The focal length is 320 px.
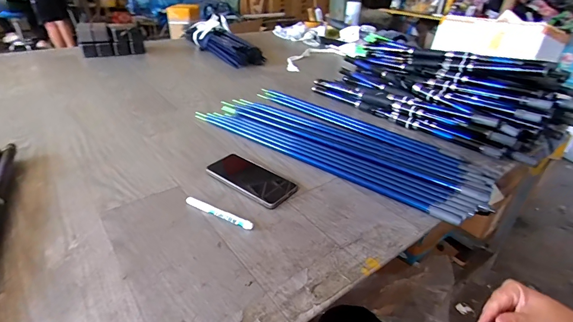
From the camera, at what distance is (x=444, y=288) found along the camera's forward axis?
1.051 m

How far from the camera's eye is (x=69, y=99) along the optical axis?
2.763 ft

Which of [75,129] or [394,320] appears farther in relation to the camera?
[394,320]

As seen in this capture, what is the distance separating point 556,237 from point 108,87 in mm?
2060

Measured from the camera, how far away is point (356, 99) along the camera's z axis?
0.903 metres

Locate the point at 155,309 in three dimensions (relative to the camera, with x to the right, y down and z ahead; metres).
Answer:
(-0.144, 0.164, 0.354)

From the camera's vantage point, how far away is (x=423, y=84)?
856 mm

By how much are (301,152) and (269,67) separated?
2.112ft

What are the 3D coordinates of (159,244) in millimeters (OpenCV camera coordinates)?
(-173, 114, 438)

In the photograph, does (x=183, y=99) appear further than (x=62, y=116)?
Yes

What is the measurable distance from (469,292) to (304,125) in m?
1.081

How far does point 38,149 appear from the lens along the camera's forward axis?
63.0 cm

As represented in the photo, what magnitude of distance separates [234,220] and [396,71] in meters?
0.698

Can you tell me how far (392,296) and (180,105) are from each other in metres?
0.893

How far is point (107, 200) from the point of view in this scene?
0.506m

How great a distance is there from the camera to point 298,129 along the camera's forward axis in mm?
737

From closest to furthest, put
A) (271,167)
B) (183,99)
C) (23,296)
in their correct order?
(23,296), (271,167), (183,99)

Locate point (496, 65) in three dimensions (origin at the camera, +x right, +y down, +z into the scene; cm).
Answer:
(50.9, -23.1, 77.8)

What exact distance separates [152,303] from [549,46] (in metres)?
1.293

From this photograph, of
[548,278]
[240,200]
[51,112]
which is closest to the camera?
[240,200]

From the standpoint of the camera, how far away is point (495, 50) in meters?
1.117

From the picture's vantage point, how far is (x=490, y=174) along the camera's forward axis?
613 mm

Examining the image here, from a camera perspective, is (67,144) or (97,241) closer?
(97,241)
